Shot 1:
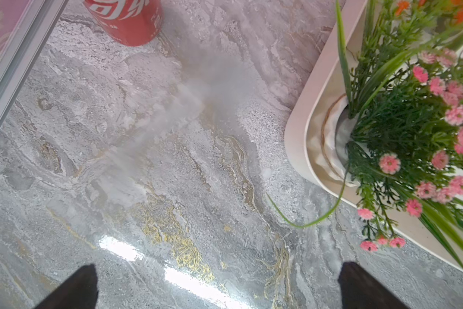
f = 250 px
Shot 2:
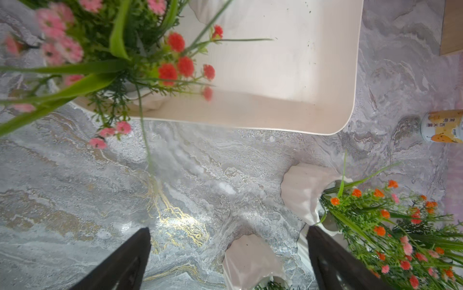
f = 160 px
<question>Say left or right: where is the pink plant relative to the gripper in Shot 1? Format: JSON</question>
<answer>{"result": "right"}</answer>
